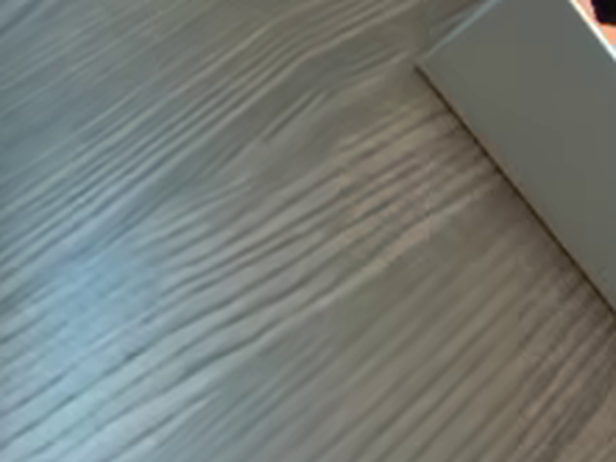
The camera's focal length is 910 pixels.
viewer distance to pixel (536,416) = 408 mm
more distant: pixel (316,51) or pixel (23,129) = pixel (316,51)
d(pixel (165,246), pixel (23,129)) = 72 mm
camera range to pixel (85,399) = 332 mm
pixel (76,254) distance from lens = 343 mm
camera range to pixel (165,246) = 358 mm
